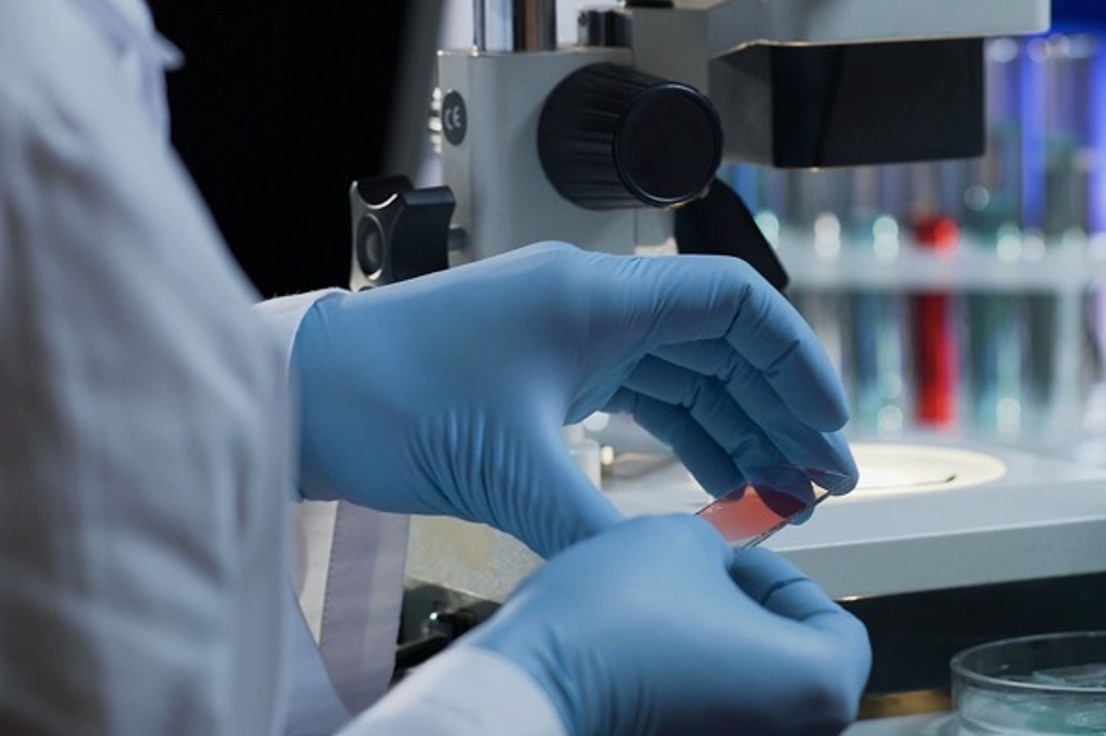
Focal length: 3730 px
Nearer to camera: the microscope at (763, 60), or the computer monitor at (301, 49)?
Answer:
The microscope
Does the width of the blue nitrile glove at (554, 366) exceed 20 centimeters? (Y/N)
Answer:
N
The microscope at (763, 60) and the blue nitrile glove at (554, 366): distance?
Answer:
Approximately 17 centimeters
